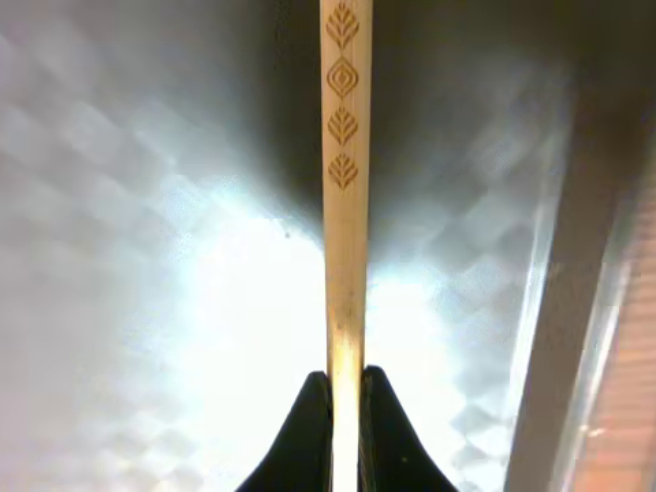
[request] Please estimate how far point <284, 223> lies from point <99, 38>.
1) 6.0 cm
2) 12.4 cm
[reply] 1) 6.0 cm
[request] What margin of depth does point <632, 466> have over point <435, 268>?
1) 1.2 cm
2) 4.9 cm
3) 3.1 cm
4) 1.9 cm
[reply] 3) 3.1 cm
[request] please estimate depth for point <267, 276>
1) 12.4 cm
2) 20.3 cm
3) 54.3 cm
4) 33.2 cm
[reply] 1) 12.4 cm
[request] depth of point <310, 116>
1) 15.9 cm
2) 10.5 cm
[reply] 2) 10.5 cm
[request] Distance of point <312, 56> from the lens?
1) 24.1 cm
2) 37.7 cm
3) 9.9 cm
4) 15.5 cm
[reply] 3) 9.9 cm
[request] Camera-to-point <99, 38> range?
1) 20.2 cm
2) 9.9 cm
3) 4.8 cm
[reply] 2) 9.9 cm
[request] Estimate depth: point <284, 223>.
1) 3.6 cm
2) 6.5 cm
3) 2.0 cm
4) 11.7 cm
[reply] 4) 11.7 cm
